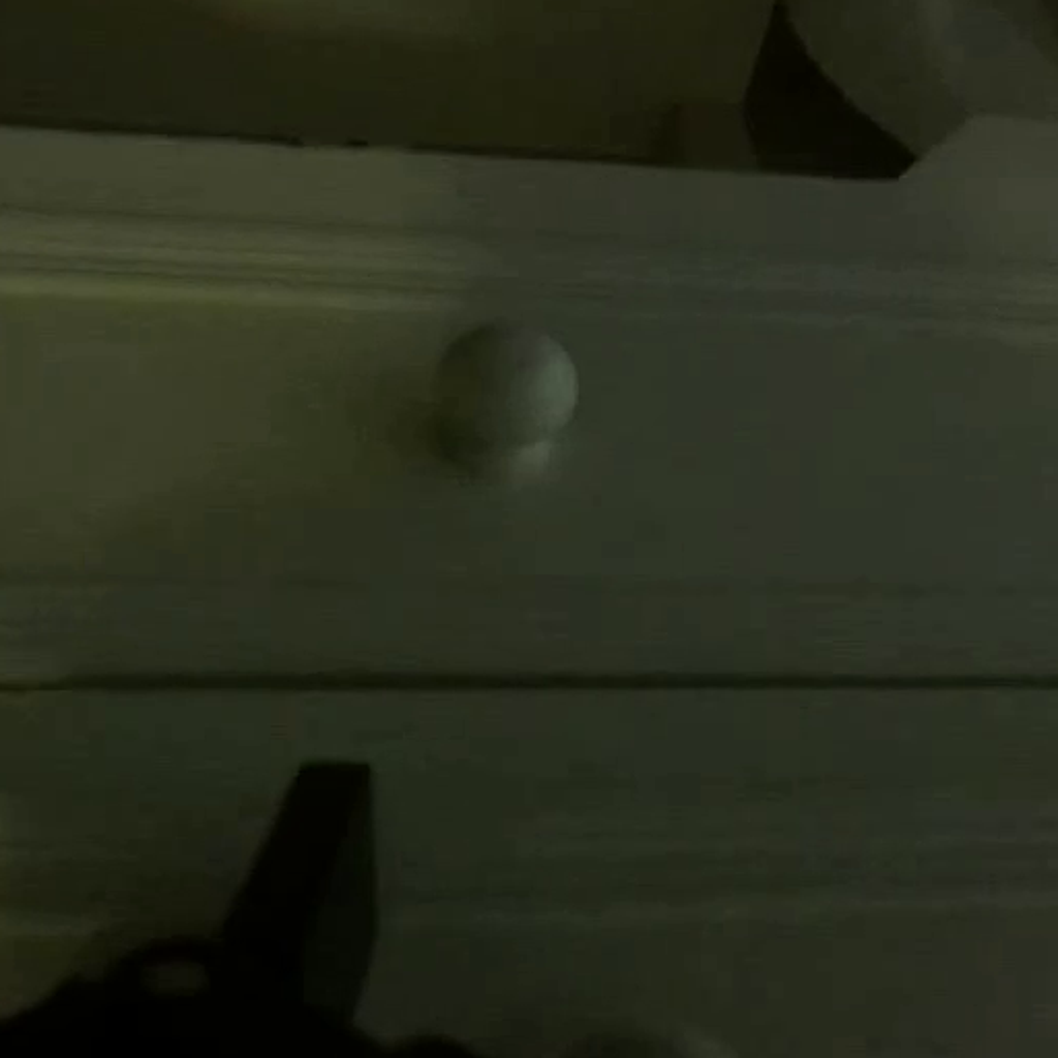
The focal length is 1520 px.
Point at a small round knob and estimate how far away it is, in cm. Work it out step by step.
Location: (511, 379)
Edge pixels: (507, 323), (507, 476)
Apparent size = 476 − 323 = 153 px
Physical size ≈ 2.0 cm
Distance = focal length × physical size / apparent size = 1520 × 2.0 / 153 = 19.9 cm
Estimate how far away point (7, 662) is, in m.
0.18
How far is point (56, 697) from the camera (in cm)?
17.5
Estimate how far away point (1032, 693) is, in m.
0.20
